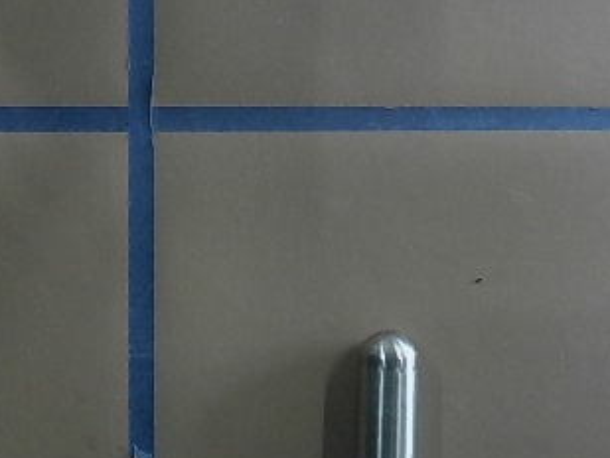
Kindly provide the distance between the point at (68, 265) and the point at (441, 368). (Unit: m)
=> 0.154 metres
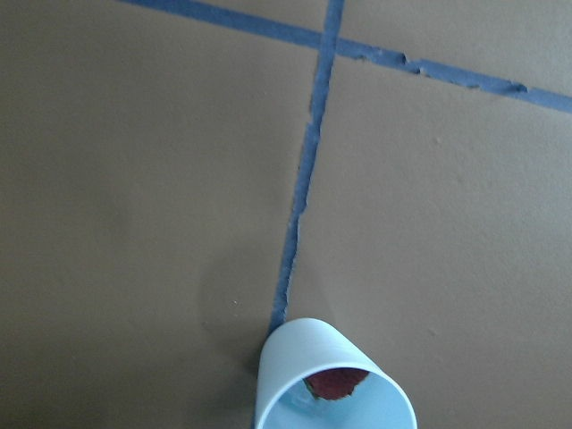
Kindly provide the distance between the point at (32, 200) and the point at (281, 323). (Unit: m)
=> 0.162 metres
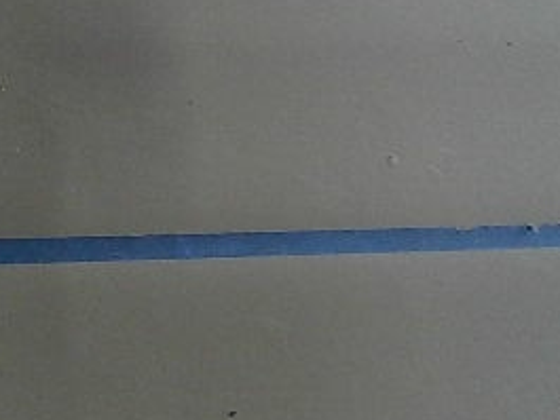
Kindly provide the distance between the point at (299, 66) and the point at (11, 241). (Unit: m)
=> 0.134 metres
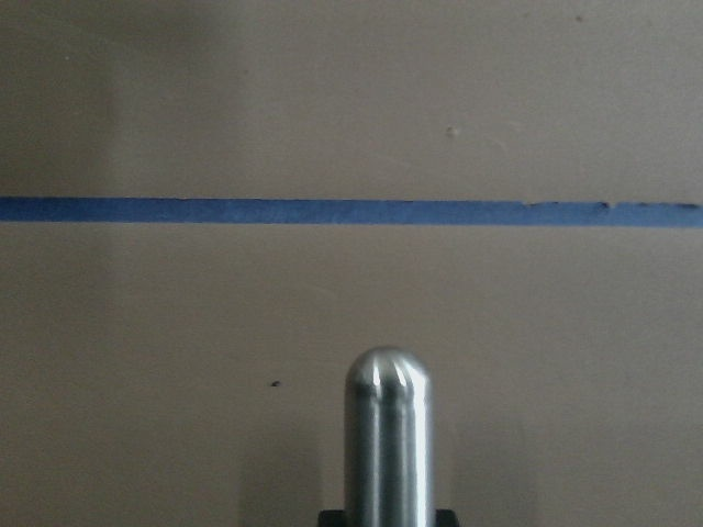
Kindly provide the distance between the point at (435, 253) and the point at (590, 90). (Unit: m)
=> 0.090 metres
